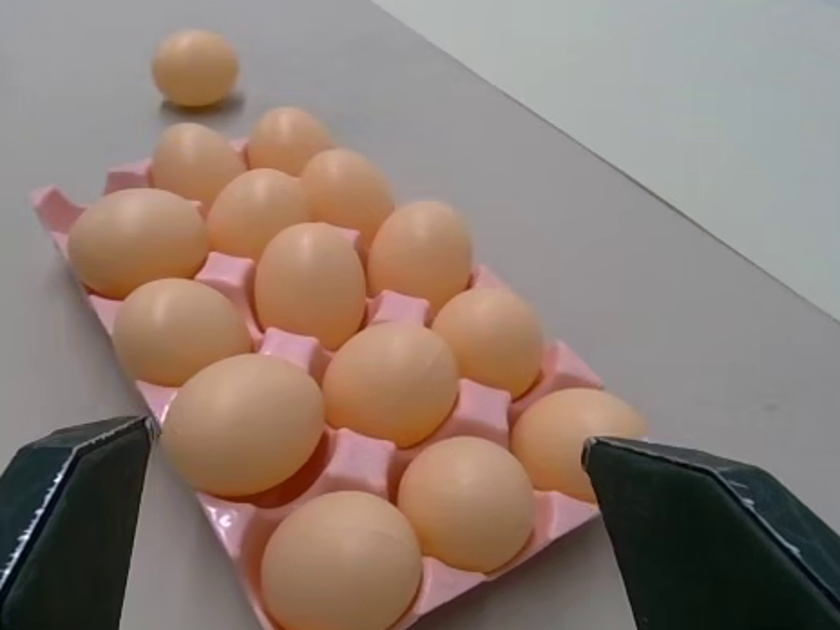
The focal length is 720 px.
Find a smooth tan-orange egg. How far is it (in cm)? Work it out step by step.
Location: (312, 277)
Endpoints: (258, 263), (364, 298)
Size in pixels = √((364 - 258)² + (298 - 263)²) = 112 px
Actual size ≈ 4.0 cm
Depth = focal length × actual size / size in pixels = 720 × 4.0 / 112 = 25.7 cm
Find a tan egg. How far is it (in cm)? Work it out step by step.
Location: (142, 234)
Endpoints: (71, 260), (201, 218)
Size in pixels = √((201 - 71)² + (260 - 218)²) = 137 px
Actual size ≈ 5.0 cm
Depth = focal length × actual size / size in pixels = 720 × 5.0 / 137 = 26.3 cm
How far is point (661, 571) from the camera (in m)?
0.083
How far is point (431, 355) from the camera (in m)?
0.221
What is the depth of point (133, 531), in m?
0.094
